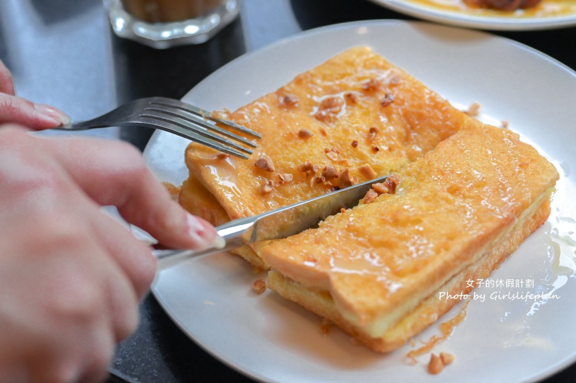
Question: Distance of the butter knife from the lens? A rough figure will do.
Answer: 0.35 m.

Question: From the image, estimate how long the french toast at pixel 418,237 really is. A rough figure will do.
Answer: 0.11 m.

Question: how long the fork tine at pixel 193,129 is? A rough figure will do.
Answer: 0.05 m.

Question: which one closer to camera, the silver fork or the french toast at pixel 418,237?
Answer: The french toast.

